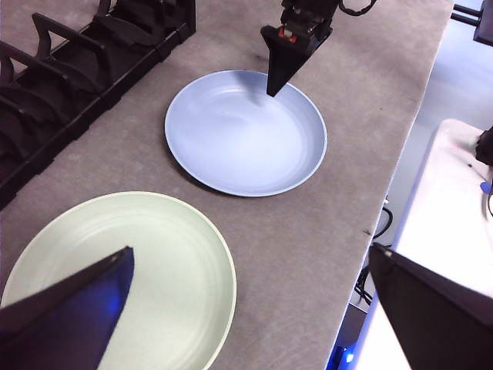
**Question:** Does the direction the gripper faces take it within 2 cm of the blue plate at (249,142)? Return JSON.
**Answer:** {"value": false}

